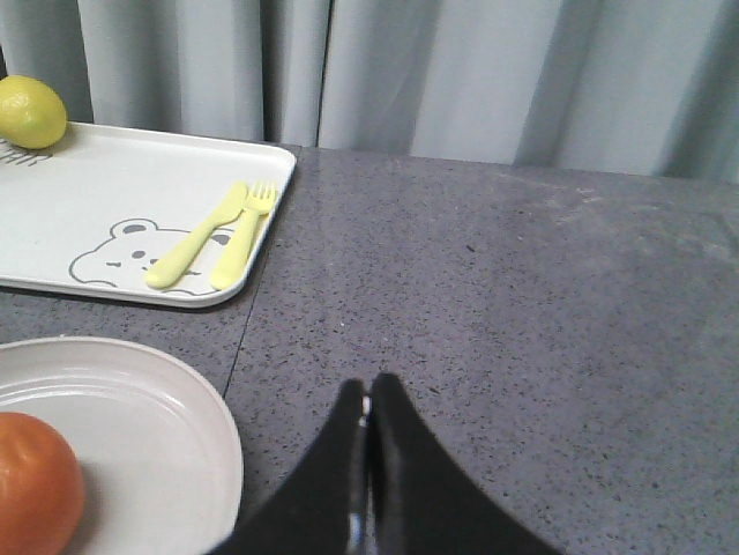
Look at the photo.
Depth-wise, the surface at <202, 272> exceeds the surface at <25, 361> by 10.5 centimeters.
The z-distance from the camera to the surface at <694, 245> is 53.1 centimeters.
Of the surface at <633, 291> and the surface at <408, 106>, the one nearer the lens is the surface at <633, 291>.
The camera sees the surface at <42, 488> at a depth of 22.0 centimeters.
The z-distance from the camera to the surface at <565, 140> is 68.3 centimeters.
